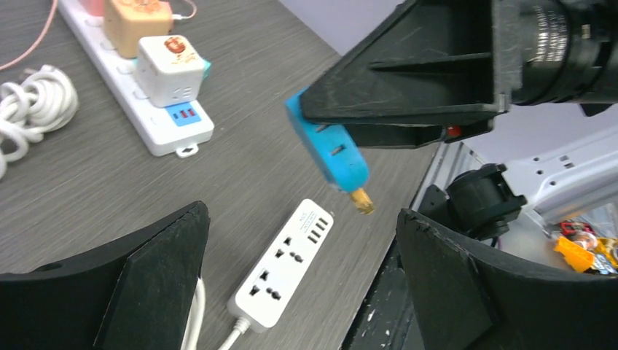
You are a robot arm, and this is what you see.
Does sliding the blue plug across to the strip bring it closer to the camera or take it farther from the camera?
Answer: Farther
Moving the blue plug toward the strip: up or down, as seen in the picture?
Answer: Down
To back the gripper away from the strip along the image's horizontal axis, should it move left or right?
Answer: Right
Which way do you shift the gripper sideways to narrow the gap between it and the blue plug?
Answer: Right
